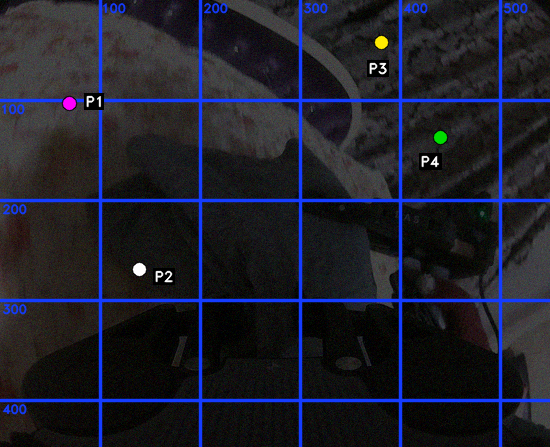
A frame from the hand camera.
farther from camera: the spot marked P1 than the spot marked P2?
Yes

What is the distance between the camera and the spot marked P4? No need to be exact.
Estimated at 71 cm.

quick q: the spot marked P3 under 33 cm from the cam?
No

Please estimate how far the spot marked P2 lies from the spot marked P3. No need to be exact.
Estimated: 75 cm.

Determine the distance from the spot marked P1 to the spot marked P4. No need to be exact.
Around 98 cm, point to point.

